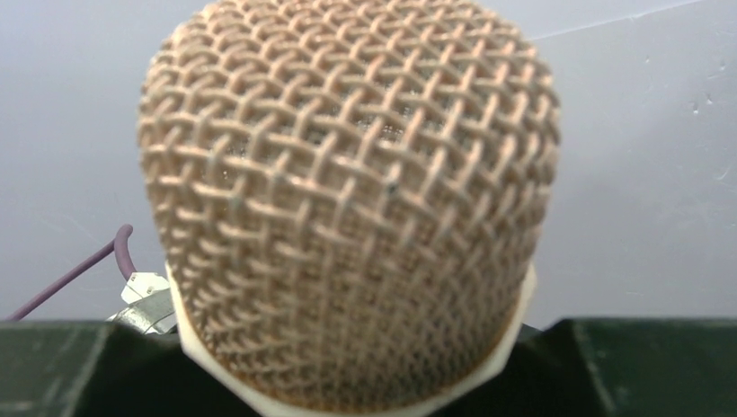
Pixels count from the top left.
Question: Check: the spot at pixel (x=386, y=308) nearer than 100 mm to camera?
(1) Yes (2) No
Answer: 1

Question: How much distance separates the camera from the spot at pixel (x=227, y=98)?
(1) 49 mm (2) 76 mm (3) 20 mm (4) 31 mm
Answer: 1

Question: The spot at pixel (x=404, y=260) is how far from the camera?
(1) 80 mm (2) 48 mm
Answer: 2

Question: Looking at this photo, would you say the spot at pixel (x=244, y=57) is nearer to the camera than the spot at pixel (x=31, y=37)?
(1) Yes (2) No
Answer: 1

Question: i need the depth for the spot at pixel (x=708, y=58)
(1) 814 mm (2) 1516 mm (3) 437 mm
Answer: 3

